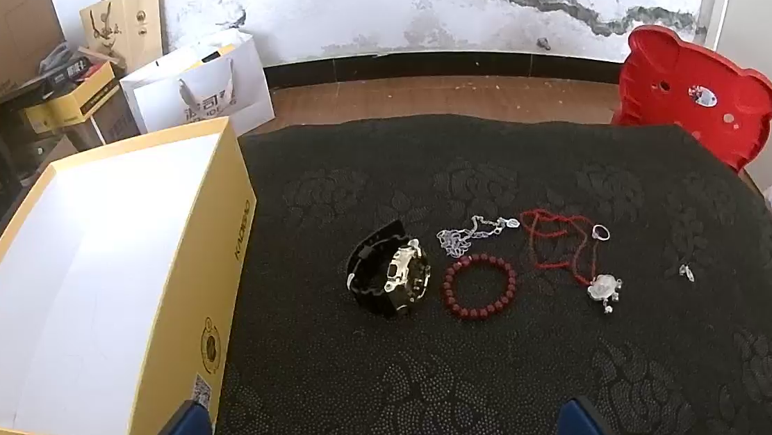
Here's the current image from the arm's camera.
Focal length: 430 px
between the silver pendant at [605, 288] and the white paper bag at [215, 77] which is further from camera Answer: The white paper bag.
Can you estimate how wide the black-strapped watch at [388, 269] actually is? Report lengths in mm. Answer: 64 mm.
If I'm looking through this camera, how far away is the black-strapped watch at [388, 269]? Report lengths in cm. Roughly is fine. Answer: 32 cm.
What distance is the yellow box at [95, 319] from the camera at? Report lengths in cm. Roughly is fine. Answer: 36 cm.
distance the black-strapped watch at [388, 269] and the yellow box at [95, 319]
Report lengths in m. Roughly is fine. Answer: 0.30 m.
